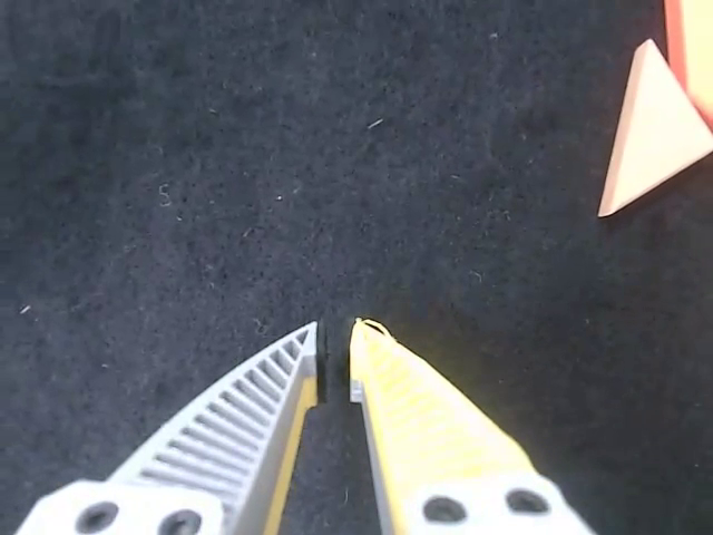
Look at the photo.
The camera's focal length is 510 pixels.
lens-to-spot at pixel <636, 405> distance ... 14.0cm
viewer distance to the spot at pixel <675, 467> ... 13.9cm
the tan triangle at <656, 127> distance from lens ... 13.4cm
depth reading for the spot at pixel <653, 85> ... 13.4cm
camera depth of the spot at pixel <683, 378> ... 14.0cm
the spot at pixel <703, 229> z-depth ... 14.0cm
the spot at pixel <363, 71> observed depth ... 14.4cm
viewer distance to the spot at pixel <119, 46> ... 14.5cm
